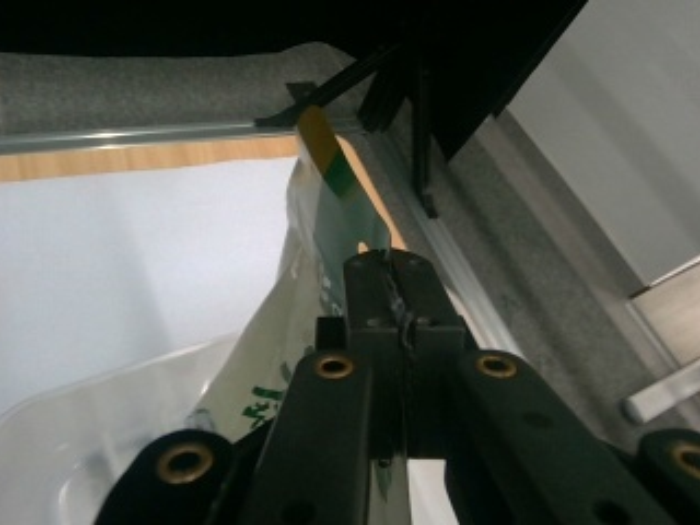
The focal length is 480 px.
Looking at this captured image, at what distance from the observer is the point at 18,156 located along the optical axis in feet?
1.161

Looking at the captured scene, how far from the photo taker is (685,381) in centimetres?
138.0

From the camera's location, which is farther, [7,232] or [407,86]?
[407,86]

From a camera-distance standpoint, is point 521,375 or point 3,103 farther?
point 3,103

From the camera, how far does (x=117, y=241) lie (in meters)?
0.325

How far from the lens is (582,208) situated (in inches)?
64.45

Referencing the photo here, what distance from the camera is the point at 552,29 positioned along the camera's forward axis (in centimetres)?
103.4

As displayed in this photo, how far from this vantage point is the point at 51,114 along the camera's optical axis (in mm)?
1049

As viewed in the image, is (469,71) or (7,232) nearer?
(7,232)

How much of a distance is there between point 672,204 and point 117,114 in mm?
1540

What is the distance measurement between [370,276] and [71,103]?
4.043ft

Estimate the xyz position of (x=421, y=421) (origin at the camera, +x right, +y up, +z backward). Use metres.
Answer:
(0.012, -0.027, -0.081)

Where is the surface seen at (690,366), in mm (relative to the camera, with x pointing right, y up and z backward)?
(1016, -311, -1426)

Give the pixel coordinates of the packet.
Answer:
[340,219]

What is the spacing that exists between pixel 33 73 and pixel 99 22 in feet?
0.638

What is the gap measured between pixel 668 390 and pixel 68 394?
1.559 metres

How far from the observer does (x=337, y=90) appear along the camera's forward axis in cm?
136.5

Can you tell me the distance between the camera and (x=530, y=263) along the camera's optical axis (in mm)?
1480
